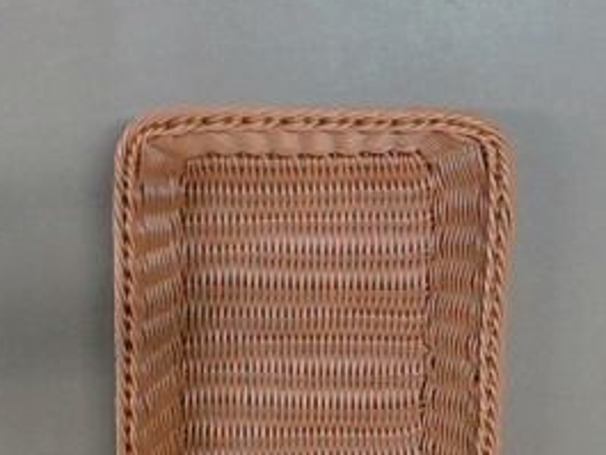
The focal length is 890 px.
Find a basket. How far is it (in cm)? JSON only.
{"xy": [314, 257], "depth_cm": 60.4}
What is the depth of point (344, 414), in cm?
61.9
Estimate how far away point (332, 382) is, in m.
0.616
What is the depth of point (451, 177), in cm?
58.1
